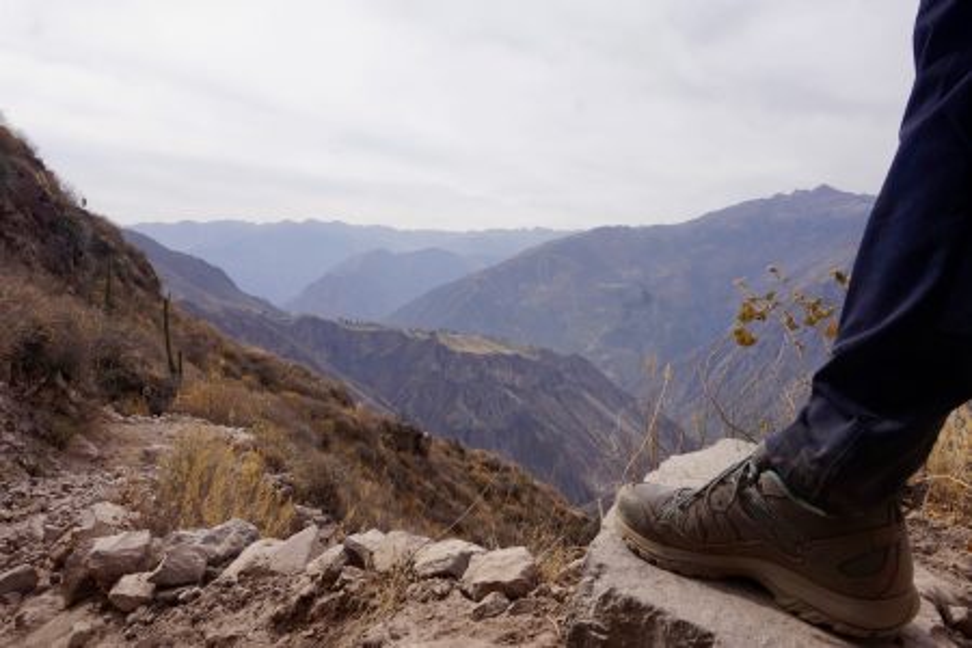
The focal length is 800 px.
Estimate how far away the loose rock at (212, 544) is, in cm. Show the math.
Edge pixels: (167, 545), (255, 526)
Actual size ~ 35.1 cm
Size in the image = sqrt((255 - 167)**2 + (545 - 526)**2) = 90 px
Distance = focal length * actual size / size in the image = 800 * 35.1 / 90 = 312.0 cm
